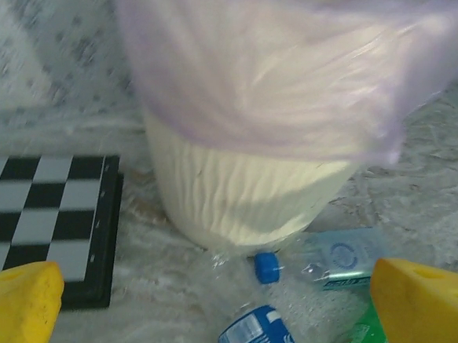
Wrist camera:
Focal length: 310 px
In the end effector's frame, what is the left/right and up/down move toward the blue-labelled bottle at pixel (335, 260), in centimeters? Move 12.5cm to the right and 15.5cm down.
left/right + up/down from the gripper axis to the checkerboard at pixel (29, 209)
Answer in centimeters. Shift 20.7cm to the left and 12.4cm down.
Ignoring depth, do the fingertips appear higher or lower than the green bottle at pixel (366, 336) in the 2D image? In the 2D image, the fingertips appear higher than the green bottle at pixel (366, 336).
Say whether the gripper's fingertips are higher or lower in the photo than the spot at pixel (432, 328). In the photo, the gripper's fingertips appear higher than the spot at pixel (432, 328).
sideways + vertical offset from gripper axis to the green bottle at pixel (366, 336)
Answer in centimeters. You'd move 13.8cm to the right and 18.9cm down.
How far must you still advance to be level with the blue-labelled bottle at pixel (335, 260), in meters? About 0.173m along the axis.
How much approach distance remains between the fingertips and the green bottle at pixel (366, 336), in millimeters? Looks like 113mm.
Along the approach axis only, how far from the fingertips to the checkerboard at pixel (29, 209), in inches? The checkerboard at pixel (29, 209) is 8.5in ahead.
